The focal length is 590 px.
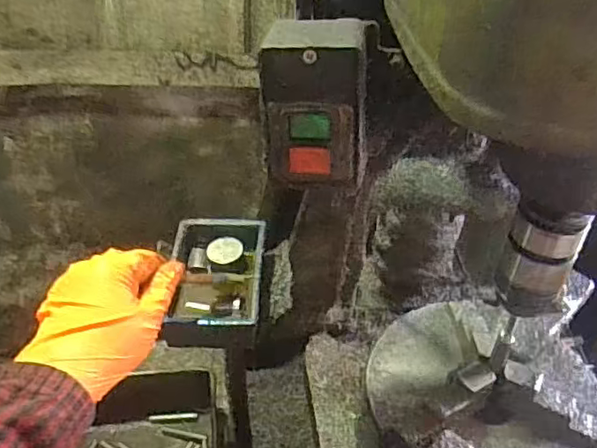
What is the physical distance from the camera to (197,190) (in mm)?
1465

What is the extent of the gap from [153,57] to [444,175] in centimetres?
81.8

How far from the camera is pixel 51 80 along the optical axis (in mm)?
1183

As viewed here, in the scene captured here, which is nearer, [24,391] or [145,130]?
[24,391]

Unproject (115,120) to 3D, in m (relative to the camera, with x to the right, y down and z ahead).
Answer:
(-0.399, -0.226, 1.295)

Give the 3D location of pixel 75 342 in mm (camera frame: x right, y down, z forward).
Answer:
(-154, 82, 409)

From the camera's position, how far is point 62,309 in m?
0.434

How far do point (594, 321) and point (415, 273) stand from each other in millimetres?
641

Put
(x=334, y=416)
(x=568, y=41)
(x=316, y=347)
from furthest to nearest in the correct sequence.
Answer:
(x=316, y=347)
(x=334, y=416)
(x=568, y=41)

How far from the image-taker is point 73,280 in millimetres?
450

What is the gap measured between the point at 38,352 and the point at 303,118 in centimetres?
24.7

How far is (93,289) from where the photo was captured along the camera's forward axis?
44.1 centimetres

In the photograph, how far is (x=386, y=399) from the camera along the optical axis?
18.70 inches

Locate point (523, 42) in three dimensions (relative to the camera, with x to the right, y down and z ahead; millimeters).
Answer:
(81, -65, 214)

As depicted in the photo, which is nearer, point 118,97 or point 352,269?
point 352,269

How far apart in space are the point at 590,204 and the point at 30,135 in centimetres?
124.1

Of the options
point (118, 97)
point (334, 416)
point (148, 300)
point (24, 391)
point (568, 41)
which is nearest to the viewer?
point (568, 41)

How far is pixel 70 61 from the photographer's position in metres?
1.163

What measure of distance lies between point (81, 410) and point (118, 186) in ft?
3.684

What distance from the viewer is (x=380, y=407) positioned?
467 millimetres

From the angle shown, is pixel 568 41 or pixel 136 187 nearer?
pixel 568 41

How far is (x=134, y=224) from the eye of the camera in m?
1.537

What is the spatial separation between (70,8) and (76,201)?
503mm
